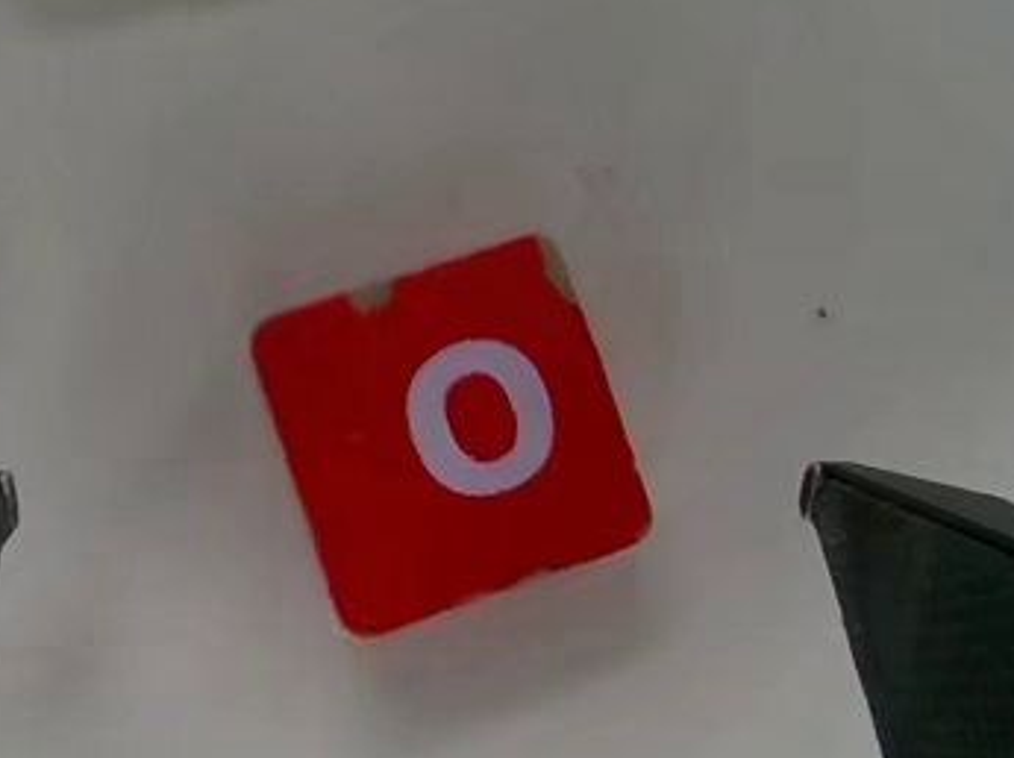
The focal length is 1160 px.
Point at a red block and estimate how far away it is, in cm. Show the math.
Location: (451, 427)
Edges: (298, 485), (607, 382)
Size in the image = sqrt((607 - 298)^2 + (485 - 382)^2) = 326 px
True size: about 3.2 cm
Depth = focal length * true size / size in the image = 1160 * 3.2 / 326 = 11.4 cm
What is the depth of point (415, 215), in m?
0.119
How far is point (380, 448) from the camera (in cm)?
11.0
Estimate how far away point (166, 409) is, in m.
0.114
